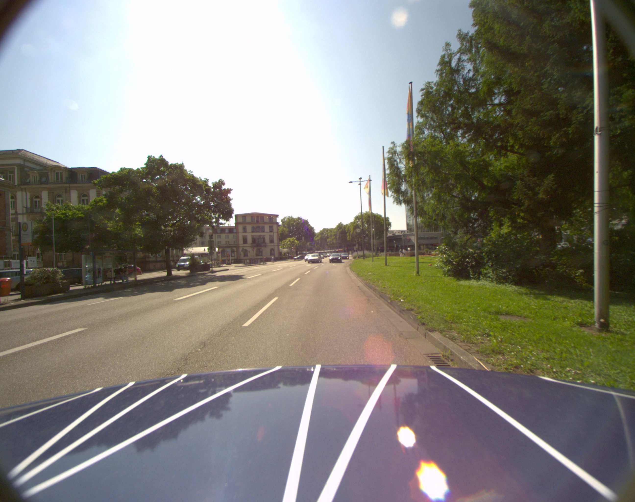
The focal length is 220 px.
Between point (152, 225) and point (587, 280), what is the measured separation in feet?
86.1

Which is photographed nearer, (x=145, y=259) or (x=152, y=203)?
(x=152, y=203)

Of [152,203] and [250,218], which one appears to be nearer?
[152,203]

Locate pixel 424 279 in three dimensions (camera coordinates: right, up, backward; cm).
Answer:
(510, -125, -1076)

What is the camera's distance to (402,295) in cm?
724

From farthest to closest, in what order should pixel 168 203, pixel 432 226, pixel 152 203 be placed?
pixel 152 203 → pixel 168 203 → pixel 432 226

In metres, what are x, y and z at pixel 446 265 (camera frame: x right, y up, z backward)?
(5.76, -0.53, -10.03)

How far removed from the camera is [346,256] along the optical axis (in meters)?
48.5

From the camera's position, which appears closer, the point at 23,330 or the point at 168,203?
the point at 23,330

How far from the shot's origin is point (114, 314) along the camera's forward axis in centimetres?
690

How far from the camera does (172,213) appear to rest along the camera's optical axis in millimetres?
16365

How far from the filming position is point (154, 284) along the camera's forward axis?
52.1 ft

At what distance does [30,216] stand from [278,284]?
53.8 m

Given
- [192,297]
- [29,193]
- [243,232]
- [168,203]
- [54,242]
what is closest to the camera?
[192,297]

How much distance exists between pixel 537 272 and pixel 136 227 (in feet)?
93.0

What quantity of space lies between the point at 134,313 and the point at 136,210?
48.0 feet

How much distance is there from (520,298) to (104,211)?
2450cm

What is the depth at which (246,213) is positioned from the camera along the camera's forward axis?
242 feet

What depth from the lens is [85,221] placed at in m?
29.5

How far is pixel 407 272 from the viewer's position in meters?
14.6

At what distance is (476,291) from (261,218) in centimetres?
7456

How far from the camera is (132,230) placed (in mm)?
21431

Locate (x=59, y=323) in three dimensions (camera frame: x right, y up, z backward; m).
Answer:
(-7.27, -1.97, -6.25)
